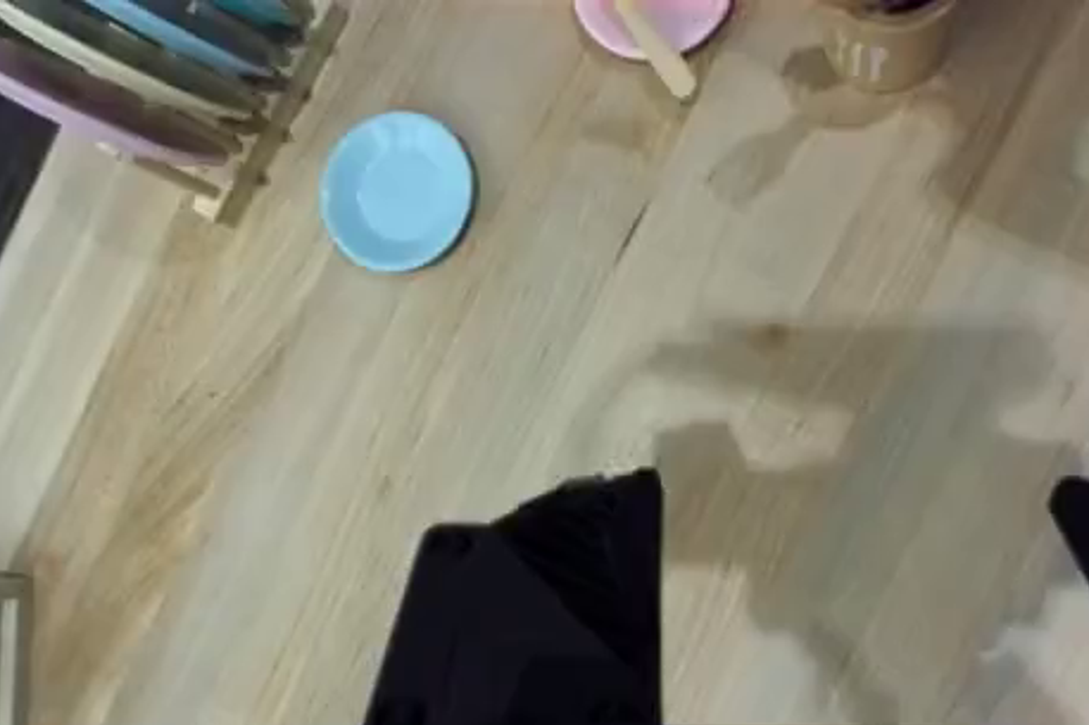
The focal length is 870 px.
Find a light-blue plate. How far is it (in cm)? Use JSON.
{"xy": [398, 179], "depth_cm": 43.1}
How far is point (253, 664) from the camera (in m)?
0.442
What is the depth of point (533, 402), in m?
0.421
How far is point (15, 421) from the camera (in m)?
0.469
